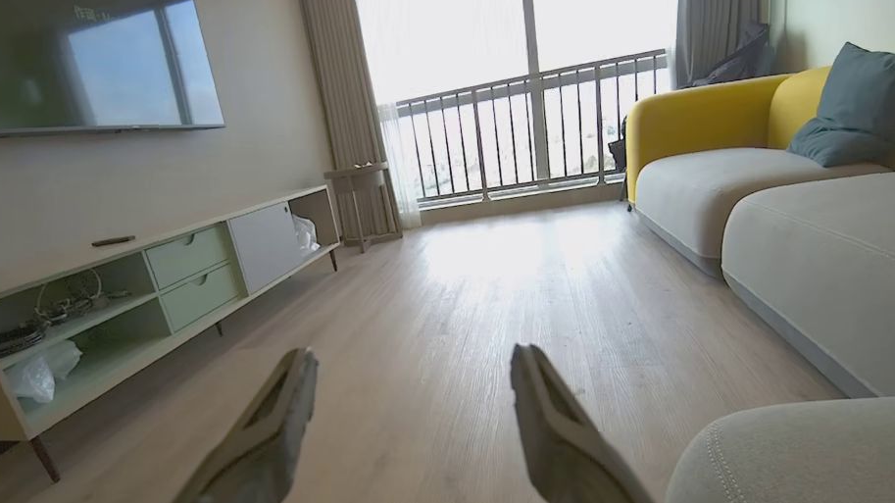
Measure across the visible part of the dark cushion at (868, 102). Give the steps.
Actual size ≈ 33.9 cm
Edges: (834, 166), (894, 54)
Size in pixels = √((894 - 834)² + (166 - 54)²) = 127 px
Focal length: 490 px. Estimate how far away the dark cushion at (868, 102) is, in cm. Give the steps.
Distance from the camera = focal length × actual size / size in pixels = 490 × 33.9 / 127 = 130.8 cm
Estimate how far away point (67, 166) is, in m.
1.564
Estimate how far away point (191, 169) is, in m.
2.114
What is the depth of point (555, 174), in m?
3.407
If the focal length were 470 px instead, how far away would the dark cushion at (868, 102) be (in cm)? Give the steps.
Distance from the camera = focal length × actual size / size in pixels = 470 × 33.9 / 127 = 125.5 cm
